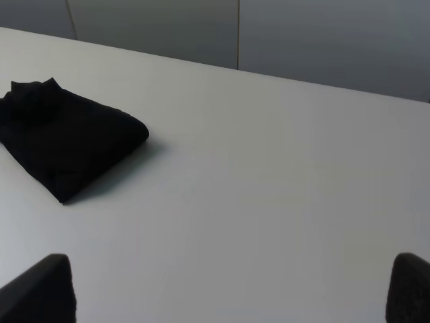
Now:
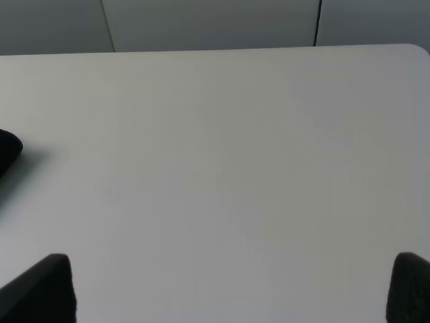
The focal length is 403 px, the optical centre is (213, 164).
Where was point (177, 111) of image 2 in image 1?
[279, 132]
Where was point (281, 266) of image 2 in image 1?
[341, 299]
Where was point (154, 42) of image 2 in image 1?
[273, 62]
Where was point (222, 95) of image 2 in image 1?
[324, 127]
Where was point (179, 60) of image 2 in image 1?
[292, 85]
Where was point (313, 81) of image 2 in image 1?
[419, 135]
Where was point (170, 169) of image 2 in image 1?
[261, 184]
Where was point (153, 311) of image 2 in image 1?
[220, 301]
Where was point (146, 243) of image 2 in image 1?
[226, 242]
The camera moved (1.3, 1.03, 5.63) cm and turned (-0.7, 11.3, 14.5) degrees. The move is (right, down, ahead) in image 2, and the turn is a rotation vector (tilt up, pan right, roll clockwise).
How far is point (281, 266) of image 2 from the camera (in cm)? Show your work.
Same point in image 1: (341, 299)
Lens distortion: small
Without the rotation = (341, 299) rotated by (0.7, -11.3, -14.5) degrees = (285, 263)
Disparity in x = 285 - 281 = 4 px, too small to triangulate
Estimated depth: about 39.9 cm
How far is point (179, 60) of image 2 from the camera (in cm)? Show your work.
Same point in image 1: (292, 85)
Lens distortion: small
Without the rotation = (292, 85) rotated by (0.7, -11.3, -14.5) degrees = (190, 74)
Disparity in y = 74 - 60 = 14 px
Pixels from centre = 74 - 164 = -90 px
Depth = (focal length * move down - pixels from centre * move ahead) / disparity = (403 * 1.03 - (-90) * 5.63) / 14 = (415.09 - (-506.7)) / 14 = 921.79 / 14 = 65.8 cm
